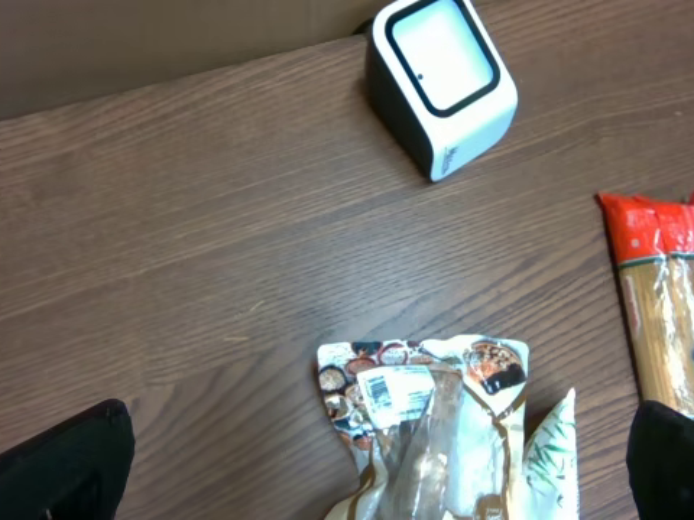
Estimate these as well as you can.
- Which side would I find the white barcode scanner on relative to my fingers, left or right?
- Right.
- What's the approach-axis offset to the snack bag near x=678, y=298 from the fingertips? In centimeters, please. Round it.
- Approximately 25 cm.
- With 73 cm more along my pointing direction, would I still be short of the white barcode scanner? (Y/N)
- N.
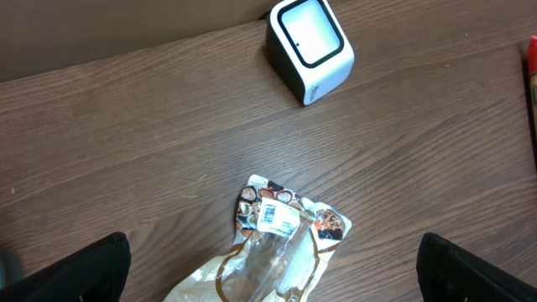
- Which side would I find the snack bag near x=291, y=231 on relative to my fingers, left or right?
- Right.
- What's the approach-axis offset to the snack bag from the fingertips? In centimeters, please. Round it.
- Approximately 18 cm.
- With 20 cm more along my pointing direction, would I still be short of the white barcode scanner? (Y/N)
- Y.
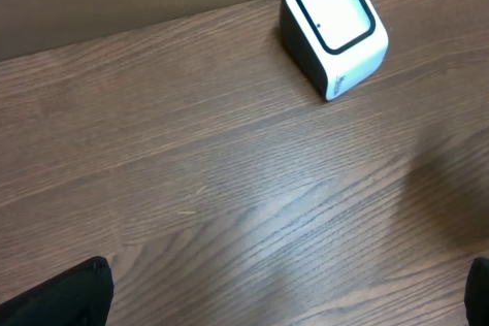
- Which side would I find the white barcode scanner on relative to my fingers, left or right?
- Right.
- What's the approach-axis offset to the white barcode scanner from the fingertips? In centimeters, please. Round it.
- Approximately 30 cm.
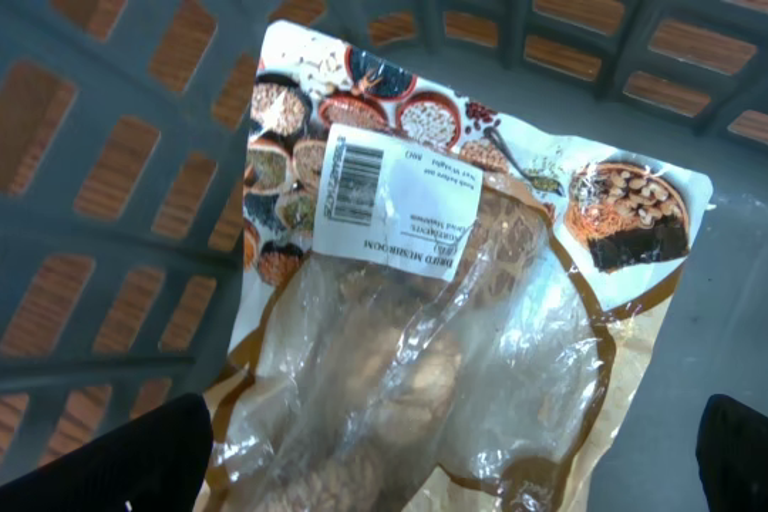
- Which side would I find the snack bag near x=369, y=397 on relative to my fingers, left or right?
- Left.
- What's the approach-axis offset to the snack bag from the fingertips? In centimeters, please. Round it.
- Approximately 4 cm.
